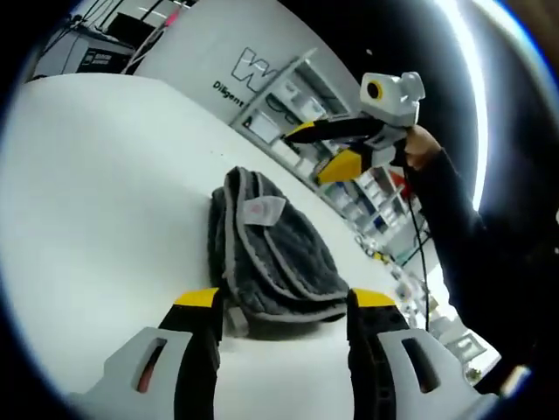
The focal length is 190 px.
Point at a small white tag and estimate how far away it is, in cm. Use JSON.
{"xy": [263, 210], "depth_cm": 17.7}
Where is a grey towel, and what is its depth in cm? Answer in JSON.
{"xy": [276, 269], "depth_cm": 15.1}
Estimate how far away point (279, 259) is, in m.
0.160
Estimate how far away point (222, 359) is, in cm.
9.2
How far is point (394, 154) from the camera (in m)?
0.191
